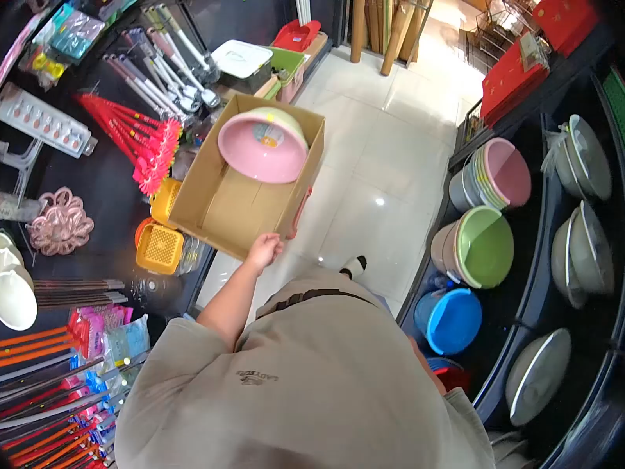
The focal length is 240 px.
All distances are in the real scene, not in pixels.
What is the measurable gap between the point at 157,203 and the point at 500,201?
1.749 m

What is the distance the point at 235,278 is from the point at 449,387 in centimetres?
135.4

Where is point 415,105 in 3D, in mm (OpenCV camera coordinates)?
(900, -1121, 1742)

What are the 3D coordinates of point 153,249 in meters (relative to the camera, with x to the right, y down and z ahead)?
(-0.830, 0.077, 1.068)

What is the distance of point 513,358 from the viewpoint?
0.500 m

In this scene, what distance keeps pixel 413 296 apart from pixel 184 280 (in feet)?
4.443

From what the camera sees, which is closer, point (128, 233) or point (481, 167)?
point (481, 167)

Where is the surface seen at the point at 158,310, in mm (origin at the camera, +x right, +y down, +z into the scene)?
(-846, 420, 1084)

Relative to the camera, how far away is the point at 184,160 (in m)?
1.193

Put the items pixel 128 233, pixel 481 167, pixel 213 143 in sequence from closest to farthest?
pixel 213 143
pixel 481 167
pixel 128 233

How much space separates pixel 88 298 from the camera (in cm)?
73.3

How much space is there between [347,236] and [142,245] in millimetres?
1189

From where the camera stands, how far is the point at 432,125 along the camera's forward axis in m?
1.673

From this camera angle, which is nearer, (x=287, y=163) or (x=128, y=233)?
(x=287, y=163)

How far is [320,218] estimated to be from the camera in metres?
1.518

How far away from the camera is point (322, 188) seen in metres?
1.559

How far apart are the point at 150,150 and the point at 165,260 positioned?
1.993 feet

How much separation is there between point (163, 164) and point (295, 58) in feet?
3.759

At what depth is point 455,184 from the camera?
135.9cm

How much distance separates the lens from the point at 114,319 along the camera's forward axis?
2.635 ft

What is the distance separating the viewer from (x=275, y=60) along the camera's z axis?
4.591 feet

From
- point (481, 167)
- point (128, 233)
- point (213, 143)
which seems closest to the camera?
point (213, 143)

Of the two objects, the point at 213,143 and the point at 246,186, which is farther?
the point at 246,186
